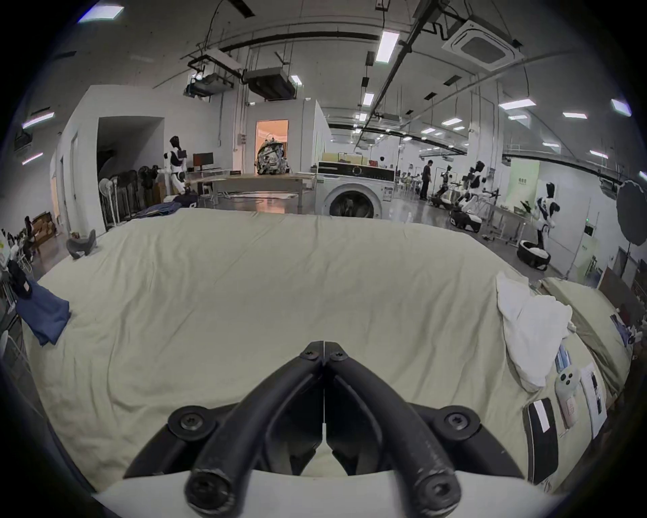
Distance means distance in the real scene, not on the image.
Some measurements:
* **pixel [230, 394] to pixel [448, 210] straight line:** 681.8cm
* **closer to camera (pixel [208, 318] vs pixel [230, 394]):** Pixel [230, 394]
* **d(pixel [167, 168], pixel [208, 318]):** 399.3cm
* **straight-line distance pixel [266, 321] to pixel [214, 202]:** 155.8cm
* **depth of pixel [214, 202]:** 146.2cm
